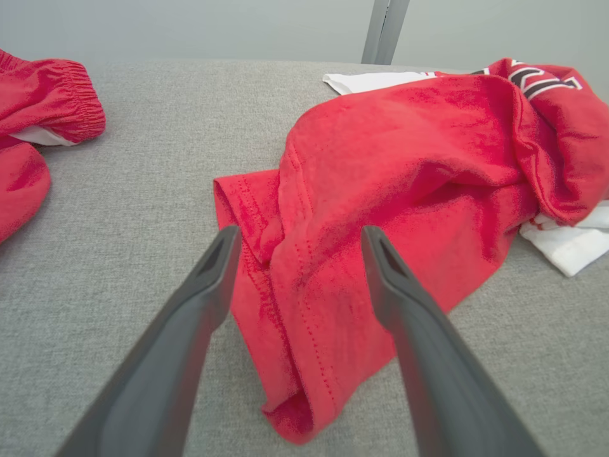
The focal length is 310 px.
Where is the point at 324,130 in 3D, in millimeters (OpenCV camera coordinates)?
(12, -61, 191)

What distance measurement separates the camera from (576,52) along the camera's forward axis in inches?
29.74

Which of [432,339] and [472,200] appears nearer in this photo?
[432,339]

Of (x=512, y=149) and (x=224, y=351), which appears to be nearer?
(x=224, y=351)

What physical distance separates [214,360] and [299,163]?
0.382 ft

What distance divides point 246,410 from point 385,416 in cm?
6.0

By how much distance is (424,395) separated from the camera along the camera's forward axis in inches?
2.49

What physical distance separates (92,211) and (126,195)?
0.83 inches

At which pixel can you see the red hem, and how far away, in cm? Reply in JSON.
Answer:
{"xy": [294, 299], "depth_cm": 11.8}

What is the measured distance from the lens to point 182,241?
17.2 centimetres

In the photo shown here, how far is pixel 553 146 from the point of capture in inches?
6.92

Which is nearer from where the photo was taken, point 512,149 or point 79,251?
point 79,251

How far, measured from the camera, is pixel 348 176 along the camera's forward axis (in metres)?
0.147

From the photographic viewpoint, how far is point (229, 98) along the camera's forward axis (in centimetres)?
28.0

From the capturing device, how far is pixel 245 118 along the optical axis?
25.7cm

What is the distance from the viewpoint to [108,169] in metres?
0.201

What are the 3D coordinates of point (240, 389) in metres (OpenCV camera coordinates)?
(-0.028, 0.070, 0.134)

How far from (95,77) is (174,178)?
196 mm
